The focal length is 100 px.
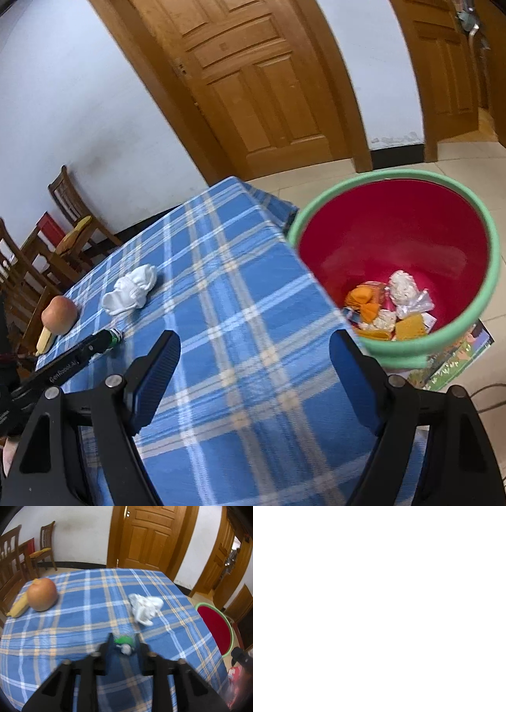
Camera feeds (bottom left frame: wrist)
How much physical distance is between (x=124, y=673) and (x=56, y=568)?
188.7 cm

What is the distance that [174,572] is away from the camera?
112.3cm

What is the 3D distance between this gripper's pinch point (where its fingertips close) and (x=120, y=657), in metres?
0.036

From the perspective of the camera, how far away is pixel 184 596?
0.911ft

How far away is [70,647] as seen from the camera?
128mm

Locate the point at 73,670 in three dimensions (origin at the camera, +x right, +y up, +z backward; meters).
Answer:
(-0.044, -0.050, -0.063)

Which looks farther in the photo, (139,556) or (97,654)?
(139,556)

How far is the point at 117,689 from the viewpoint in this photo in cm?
10.1

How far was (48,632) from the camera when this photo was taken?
0.131 m

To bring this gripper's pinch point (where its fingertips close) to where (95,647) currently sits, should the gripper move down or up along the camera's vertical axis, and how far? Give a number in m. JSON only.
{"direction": "down", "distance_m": 0.021}

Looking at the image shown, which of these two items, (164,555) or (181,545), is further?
(164,555)

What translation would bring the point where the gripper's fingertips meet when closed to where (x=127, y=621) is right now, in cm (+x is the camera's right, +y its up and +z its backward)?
(0.4, 1.5, -4.9)

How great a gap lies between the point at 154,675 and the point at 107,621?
0.130 m

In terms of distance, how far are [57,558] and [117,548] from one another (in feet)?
3.595

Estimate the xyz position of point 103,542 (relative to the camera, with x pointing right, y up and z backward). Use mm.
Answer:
(-281, 884, -1022)

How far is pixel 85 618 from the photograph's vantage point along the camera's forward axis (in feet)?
0.555

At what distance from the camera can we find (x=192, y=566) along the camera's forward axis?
97.7 cm

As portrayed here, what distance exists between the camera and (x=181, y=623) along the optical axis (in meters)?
0.196

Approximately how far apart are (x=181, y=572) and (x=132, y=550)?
2.518 feet

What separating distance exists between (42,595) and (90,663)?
0.157 m

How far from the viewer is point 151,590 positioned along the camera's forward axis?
260 mm

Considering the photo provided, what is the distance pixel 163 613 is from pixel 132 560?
1395 millimetres

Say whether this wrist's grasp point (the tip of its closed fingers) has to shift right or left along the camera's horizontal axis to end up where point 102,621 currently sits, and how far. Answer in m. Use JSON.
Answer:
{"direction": "left", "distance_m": 0.041}

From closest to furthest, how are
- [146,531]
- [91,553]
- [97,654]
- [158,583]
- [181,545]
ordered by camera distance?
[97,654], [158,583], [181,545], [146,531], [91,553]

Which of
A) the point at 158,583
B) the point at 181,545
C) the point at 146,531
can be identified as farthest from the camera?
the point at 146,531

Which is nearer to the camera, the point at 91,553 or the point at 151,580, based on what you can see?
the point at 151,580

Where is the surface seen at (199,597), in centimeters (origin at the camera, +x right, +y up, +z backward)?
(135.7, 23.9, -139.4)
